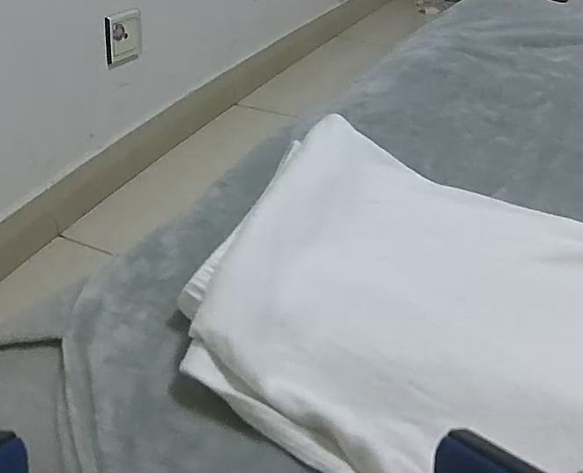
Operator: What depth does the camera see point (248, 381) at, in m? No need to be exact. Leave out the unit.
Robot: 0.23
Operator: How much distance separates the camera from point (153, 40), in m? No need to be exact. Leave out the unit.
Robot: 1.23
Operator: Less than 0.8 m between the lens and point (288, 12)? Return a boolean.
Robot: False
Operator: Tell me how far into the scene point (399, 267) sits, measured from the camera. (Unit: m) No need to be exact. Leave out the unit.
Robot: 0.27
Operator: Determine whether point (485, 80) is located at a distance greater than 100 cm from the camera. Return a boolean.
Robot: False
